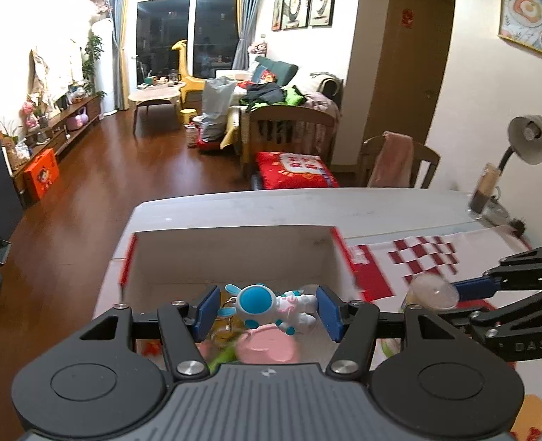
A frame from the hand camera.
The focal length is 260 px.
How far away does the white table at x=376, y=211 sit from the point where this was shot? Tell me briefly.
Roughly 0.607 meters from the viewpoint.
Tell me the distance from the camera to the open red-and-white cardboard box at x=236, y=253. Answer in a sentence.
The depth is 0.365 meters.
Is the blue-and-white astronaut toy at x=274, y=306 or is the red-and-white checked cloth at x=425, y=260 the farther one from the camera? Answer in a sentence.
The red-and-white checked cloth is more distant.
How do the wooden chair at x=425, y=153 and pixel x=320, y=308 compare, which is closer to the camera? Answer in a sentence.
Pixel x=320, y=308 is closest.
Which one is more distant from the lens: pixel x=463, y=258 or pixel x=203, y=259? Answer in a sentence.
Pixel x=463, y=258 is farther.
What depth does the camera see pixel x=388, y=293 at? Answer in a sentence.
The camera is 0.408 meters from pixel x=388, y=293.
